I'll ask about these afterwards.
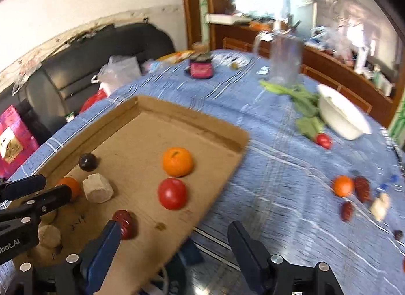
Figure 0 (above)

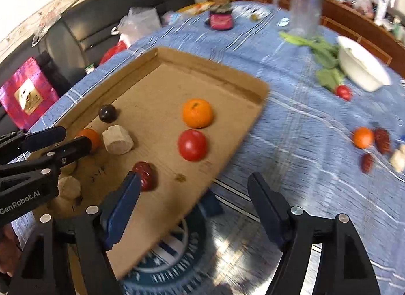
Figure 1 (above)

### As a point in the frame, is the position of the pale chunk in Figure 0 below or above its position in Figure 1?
Below.

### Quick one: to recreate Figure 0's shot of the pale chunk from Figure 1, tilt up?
Yes.

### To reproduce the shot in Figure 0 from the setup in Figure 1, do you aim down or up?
Up.

